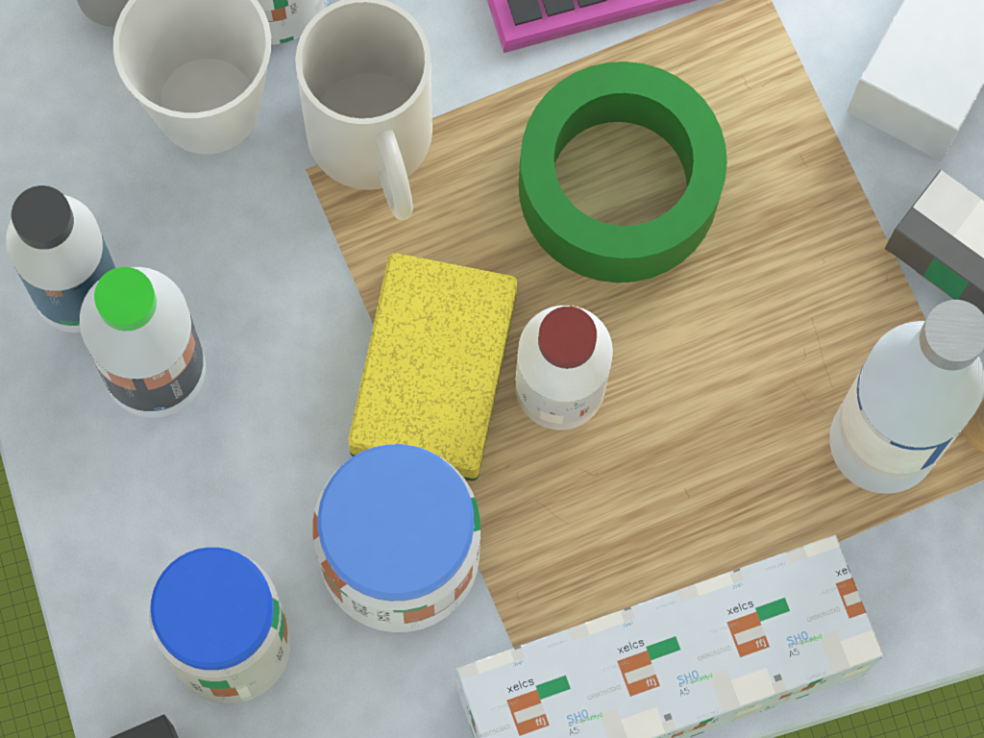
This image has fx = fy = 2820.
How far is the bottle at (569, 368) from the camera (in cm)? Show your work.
Physical span ≈ 4.8 cm
Opposite edges: (517, 362), (609, 373)
Span in pixels = √((609 − 517)² + (373 − 362)²) = 93 px
Distance from the camera = focal length × physical span ÷ span in pixels = 2820 × 4.8 ÷ 93 = 145.5 cm
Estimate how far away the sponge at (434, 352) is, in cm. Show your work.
Physical span ≈ 10.3 cm
Opposite edges: (415, 445), (453, 264)
Span in pixels = √((453 − 415)² + (445 − 264)²) = 185 px
Distance from the camera = focal length × physical span ÷ span in pixels = 2820 × 10.3 ÷ 185 = 157.0 cm
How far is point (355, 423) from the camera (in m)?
1.512
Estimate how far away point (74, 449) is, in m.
1.538
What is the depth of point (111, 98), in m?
1.588
